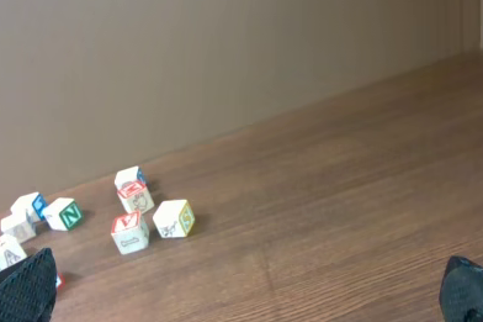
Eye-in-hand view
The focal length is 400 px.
Prompt: What's the minimum gripper opening that fits around the pale cube at (174, 217)?
Response: 43 millimetres

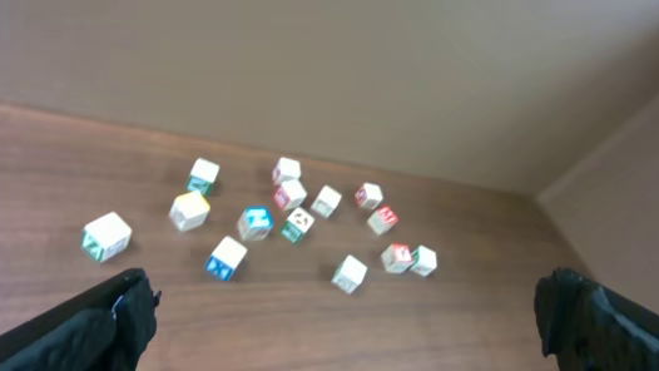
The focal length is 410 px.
Prompt: What's the minimum gripper opening that fits around the blue-marked cube at (254, 226)?
Response: 43 millimetres

